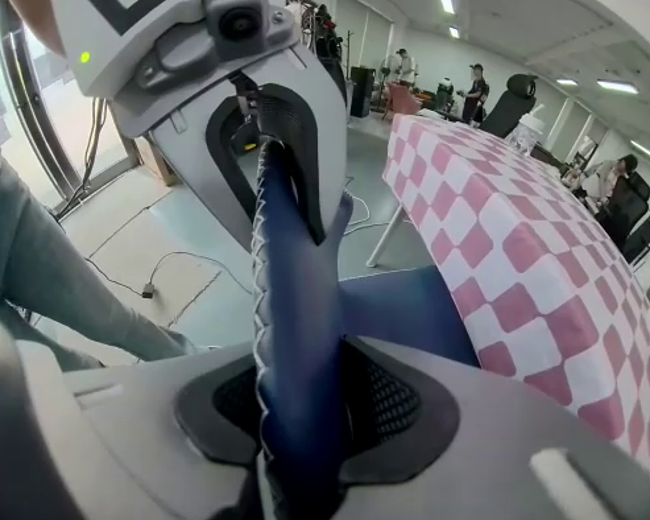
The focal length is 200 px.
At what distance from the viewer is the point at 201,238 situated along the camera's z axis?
42.56 inches

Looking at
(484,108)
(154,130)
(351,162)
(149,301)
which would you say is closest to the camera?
(154,130)

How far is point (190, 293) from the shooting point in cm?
86.7

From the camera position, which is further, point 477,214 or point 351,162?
point 351,162

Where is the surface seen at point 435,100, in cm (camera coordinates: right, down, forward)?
(274.9, -382.3, 360.0)

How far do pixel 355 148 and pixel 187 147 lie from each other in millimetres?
2498

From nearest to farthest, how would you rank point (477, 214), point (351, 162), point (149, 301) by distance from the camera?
point (477, 214) < point (149, 301) < point (351, 162)

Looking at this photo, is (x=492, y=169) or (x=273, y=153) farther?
(x=492, y=169)

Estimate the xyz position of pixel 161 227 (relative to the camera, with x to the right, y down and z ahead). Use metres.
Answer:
(-1.098, -0.197, 1.093)

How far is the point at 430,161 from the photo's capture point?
0.431 metres

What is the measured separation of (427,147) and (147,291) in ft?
4.403

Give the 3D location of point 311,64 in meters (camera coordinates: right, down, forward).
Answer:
(-0.007, -0.104, 0.077)

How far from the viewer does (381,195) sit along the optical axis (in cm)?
152.0

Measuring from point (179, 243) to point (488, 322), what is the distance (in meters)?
1.407

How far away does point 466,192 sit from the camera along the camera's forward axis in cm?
34.0

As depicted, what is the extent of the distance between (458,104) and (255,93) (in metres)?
6.330

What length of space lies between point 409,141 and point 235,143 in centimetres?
173.3

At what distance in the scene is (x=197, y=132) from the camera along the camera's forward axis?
74mm

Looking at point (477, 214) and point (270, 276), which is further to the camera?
point (477, 214)

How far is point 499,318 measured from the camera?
0.286 metres

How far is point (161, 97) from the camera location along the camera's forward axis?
5.9cm

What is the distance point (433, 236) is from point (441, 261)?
6.8 centimetres

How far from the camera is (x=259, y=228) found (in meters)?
0.096
